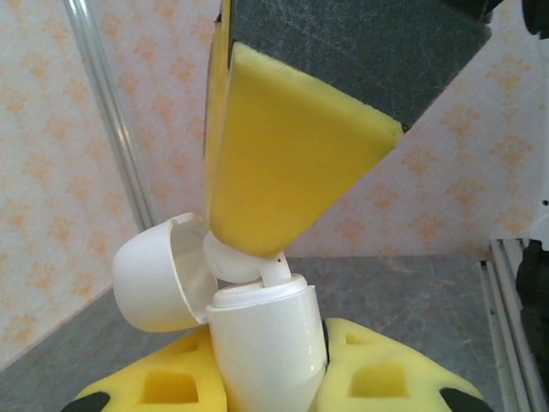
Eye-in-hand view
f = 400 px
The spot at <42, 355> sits 64.5 cm from the camera.
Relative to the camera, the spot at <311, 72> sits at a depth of 6.4 cm.
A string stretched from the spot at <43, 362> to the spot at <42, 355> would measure 2.4 cm.
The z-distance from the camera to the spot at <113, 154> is 89.5 cm.
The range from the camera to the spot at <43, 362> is 62.5 cm.
